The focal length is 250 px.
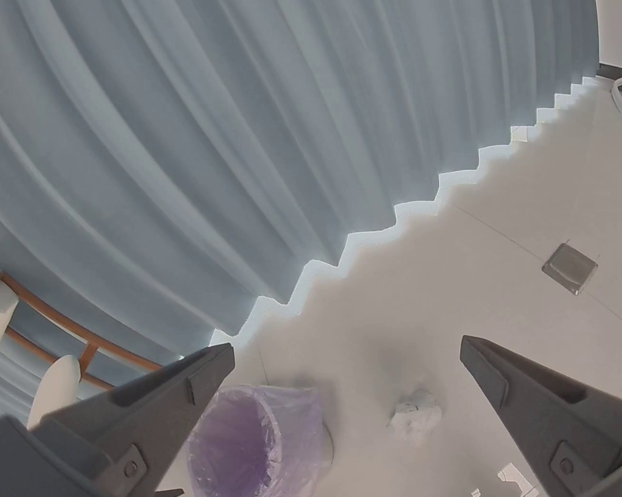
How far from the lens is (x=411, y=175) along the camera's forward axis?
68.7 cm

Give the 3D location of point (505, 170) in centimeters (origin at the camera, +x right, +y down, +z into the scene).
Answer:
(66.9, -26.3, 66.5)

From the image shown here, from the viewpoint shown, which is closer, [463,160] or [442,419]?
[442,419]

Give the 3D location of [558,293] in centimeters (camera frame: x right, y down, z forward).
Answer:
(56.3, 12.0, 39.4)

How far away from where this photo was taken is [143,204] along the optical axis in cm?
53.4

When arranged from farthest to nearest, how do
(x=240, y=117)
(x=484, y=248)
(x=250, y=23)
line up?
1. (x=484, y=248)
2. (x=240, y=117)
3. (x=250, y=23)

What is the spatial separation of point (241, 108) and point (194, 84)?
114 mm

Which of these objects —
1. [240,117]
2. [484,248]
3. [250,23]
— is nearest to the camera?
[250,23]

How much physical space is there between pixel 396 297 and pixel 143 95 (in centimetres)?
76.0

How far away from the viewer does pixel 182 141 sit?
18.76 inches

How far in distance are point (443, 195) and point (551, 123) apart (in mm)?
639

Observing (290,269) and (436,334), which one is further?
(290,269)

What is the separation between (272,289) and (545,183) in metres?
0.933

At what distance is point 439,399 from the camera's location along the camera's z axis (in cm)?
44.0

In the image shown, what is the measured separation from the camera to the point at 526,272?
472 mm

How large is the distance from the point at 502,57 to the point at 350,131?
58.0cm

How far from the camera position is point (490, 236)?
58.5cm

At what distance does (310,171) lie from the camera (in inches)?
24.12

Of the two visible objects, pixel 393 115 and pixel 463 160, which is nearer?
pixel 393 115

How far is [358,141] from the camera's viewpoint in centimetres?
55.7

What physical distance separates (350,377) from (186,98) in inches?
29.18

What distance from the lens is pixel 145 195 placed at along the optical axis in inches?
20.87

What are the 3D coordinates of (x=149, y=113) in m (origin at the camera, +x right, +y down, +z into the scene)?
(-0.332, -0.256, 0.410)
